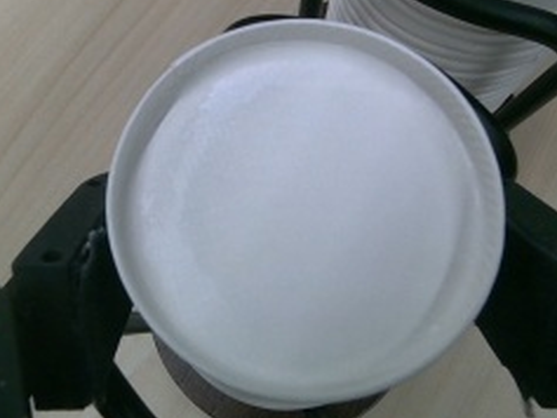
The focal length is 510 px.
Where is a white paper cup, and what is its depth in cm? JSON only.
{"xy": [304, 196], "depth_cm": 7.6}
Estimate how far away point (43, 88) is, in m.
0.24
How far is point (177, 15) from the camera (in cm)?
25.6
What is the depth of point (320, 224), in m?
0.07
